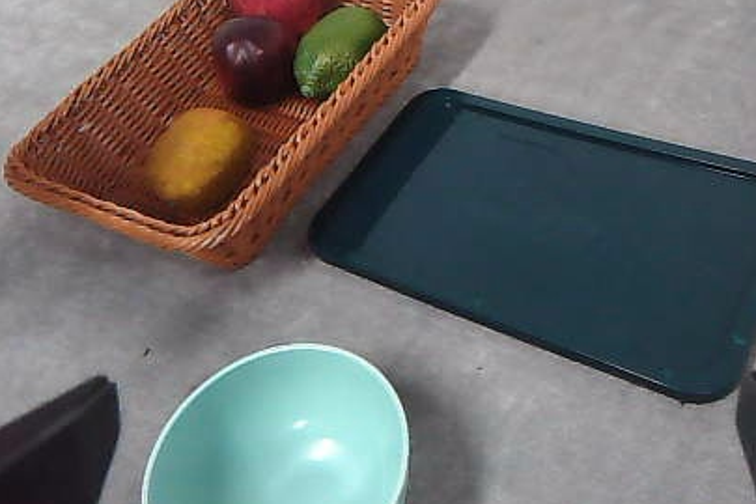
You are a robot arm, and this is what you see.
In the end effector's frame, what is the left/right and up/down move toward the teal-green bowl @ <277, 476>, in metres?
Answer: 0.074m left and 0.206m down
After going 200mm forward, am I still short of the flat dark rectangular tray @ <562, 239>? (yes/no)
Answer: yes
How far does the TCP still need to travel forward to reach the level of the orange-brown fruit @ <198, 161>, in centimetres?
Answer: 39.0cm
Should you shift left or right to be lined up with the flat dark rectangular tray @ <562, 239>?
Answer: right
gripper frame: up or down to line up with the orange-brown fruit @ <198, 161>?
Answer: down
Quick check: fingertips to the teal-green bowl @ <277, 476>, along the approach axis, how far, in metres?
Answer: 0.234m
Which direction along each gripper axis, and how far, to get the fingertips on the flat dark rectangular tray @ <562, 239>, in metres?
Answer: 0.078m right, 0.126m down and 0.342m forward
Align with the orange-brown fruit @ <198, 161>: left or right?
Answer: left
